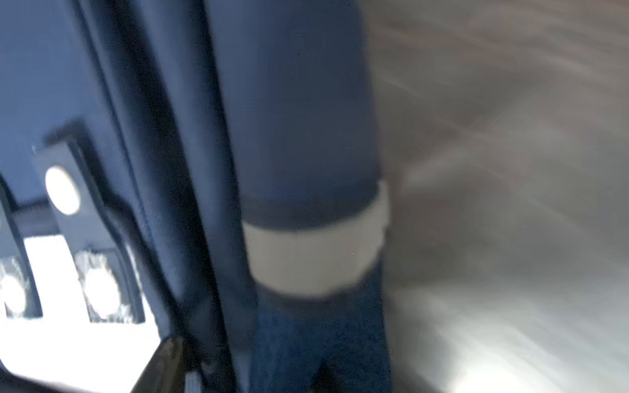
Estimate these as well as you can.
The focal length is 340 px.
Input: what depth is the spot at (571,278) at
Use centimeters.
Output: 10.0 centimeters.
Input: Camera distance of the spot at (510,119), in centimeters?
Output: 9.4 centimeters.
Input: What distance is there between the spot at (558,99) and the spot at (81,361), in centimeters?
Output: 17.4 centimeters.
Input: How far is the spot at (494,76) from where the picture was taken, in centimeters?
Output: 9.3 centimeters.
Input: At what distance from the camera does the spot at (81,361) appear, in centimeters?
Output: 12.7 centimeters.
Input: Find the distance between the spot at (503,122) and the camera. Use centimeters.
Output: 9.5 centimeters.
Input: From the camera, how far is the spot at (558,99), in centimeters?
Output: 9.1 centimeters.
